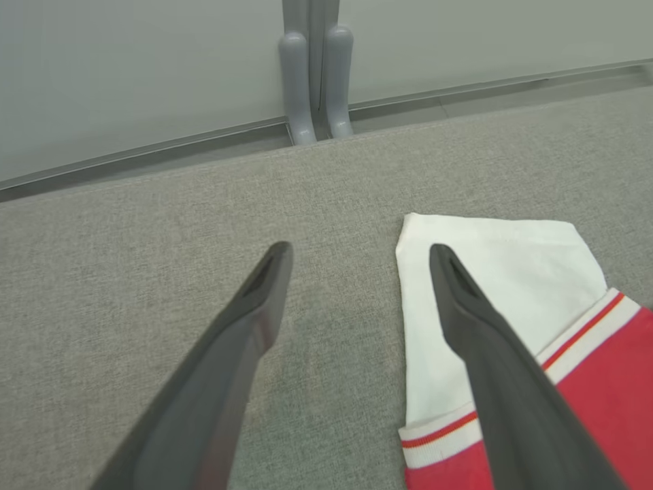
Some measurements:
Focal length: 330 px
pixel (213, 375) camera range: 0.07 m.
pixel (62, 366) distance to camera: 0.18 m.
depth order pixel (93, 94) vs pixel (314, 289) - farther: Pixel (93, 94).
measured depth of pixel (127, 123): 0.51 m.
